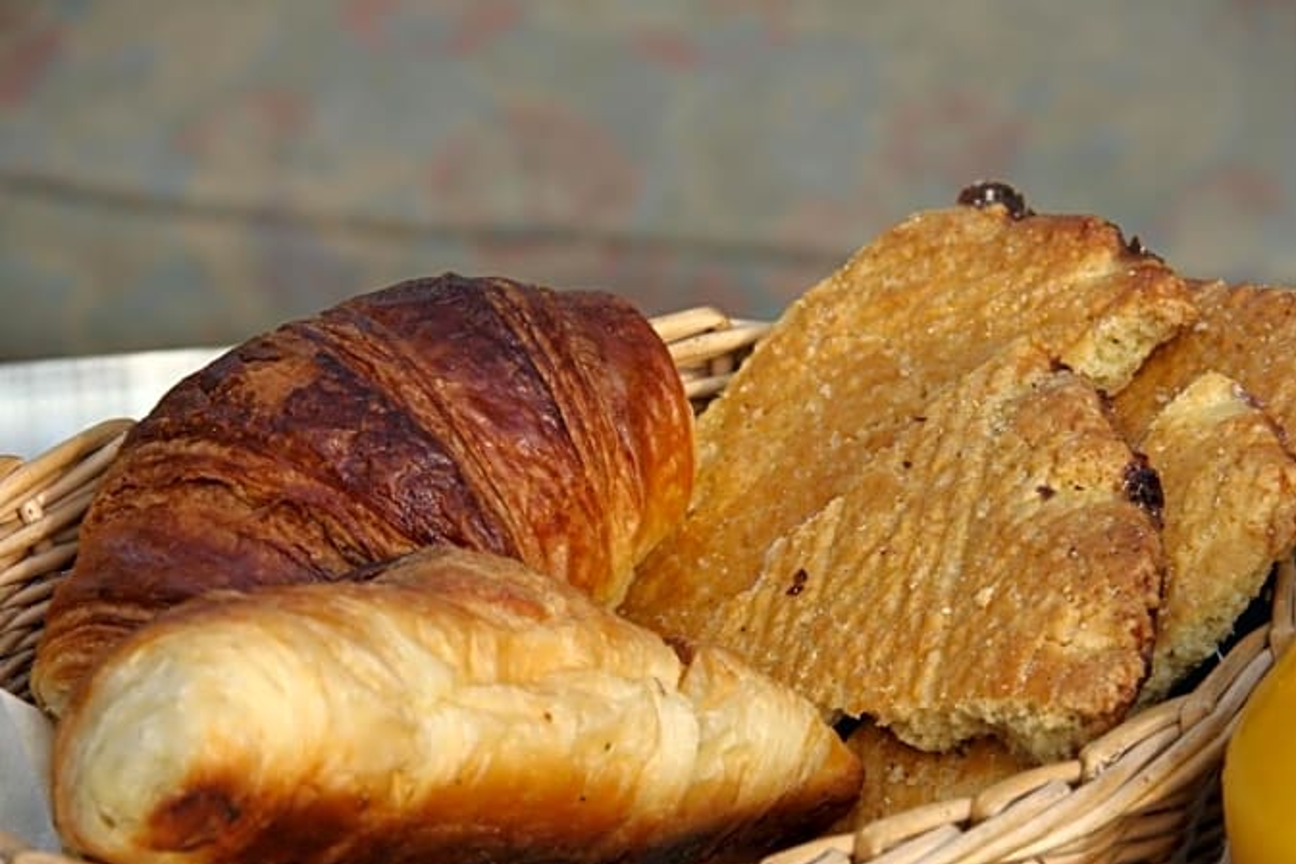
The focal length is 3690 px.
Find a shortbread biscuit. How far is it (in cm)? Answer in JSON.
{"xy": [894, 374], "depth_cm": 74.8}
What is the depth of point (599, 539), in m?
0.711
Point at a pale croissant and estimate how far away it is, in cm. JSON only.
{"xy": [434, 739], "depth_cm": 58.4}
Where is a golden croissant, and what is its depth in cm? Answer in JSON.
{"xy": [384, 455], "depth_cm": 68.5}
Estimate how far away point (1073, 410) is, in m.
0.682
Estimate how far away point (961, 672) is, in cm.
64.4
